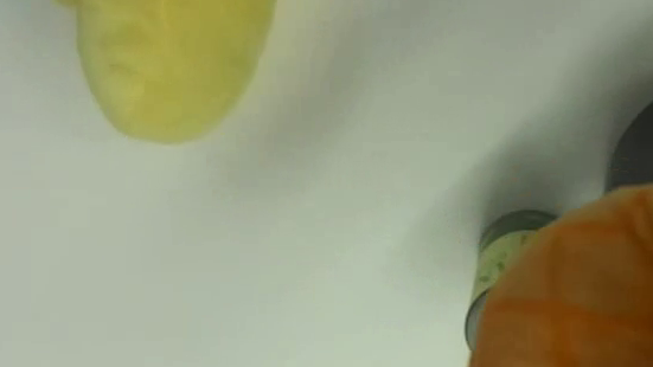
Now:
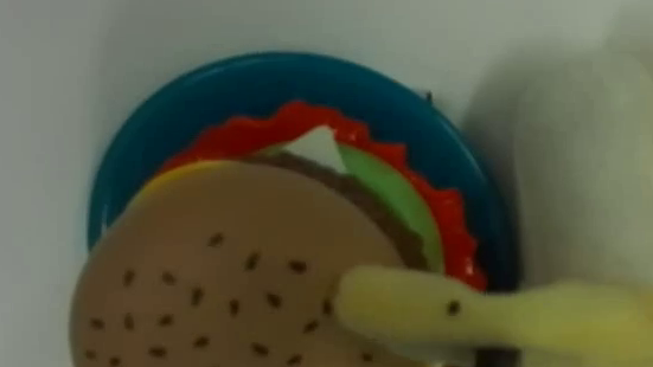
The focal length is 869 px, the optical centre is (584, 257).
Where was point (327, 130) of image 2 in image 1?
out of view
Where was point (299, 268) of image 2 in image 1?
out of view
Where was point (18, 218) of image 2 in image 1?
out of view
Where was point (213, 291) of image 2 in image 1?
out of view
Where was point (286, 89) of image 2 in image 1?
out of view
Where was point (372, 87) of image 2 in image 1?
out of view
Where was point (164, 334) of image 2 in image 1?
out of view
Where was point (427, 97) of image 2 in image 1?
out of view
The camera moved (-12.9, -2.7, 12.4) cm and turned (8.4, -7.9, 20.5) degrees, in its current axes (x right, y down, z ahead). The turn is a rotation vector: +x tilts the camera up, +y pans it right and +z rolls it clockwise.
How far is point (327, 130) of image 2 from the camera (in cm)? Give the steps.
Same point in image 1: out of view, so can't triangulate
Depth ≈ 17.8 cm
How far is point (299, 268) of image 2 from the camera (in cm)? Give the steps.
Same point in image 1: out of view, so can't triangulate
Depth ≈ 15.0 cm
